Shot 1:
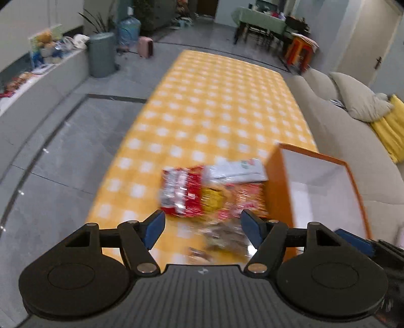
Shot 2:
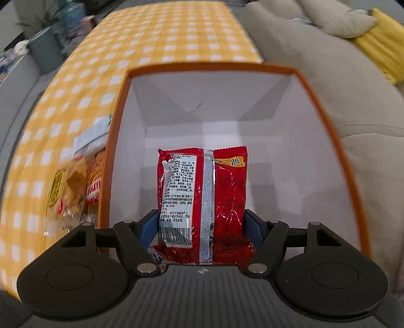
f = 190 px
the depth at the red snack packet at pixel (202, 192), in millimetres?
Approximately 132 millimeters.

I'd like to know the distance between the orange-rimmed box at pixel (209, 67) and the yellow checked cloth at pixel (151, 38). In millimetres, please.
About 380 millimeters, straight-line.

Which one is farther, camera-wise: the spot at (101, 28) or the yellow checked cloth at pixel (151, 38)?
That's the spot at (101, 28).

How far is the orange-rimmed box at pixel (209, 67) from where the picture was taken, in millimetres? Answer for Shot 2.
It's about 198 millimeters away.

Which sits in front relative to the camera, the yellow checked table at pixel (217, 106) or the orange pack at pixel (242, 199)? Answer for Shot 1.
It's the orange pack.

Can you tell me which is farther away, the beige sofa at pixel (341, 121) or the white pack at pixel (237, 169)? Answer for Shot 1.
The beige sofa is the farther one.

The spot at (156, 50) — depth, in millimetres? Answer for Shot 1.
It's about 1933 millimeters away.

